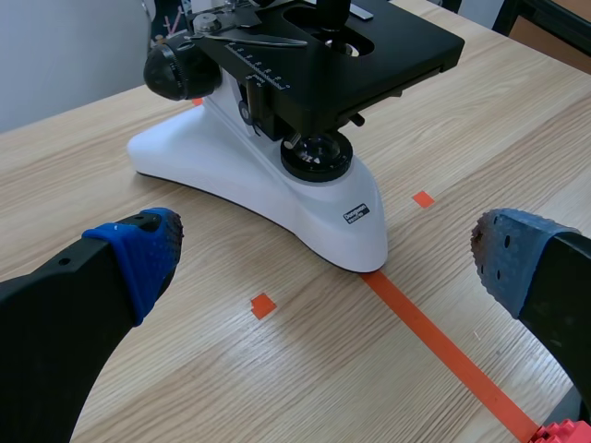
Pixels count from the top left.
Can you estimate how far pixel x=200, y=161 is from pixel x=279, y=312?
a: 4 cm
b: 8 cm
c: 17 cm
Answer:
c: 17 cm
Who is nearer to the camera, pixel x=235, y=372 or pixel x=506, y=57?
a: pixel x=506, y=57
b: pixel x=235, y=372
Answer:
b: pixel x=235, y=372
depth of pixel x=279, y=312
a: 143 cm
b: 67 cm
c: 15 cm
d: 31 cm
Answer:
d: 31 cm
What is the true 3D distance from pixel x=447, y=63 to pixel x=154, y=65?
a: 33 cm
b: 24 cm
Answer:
b: 24 cm
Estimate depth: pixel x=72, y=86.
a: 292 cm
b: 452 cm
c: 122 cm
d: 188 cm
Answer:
c: 122 cm
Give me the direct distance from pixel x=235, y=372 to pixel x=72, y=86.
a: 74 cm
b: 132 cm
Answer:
b: 132 cm
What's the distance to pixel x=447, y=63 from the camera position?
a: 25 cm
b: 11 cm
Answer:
a: 25 cm
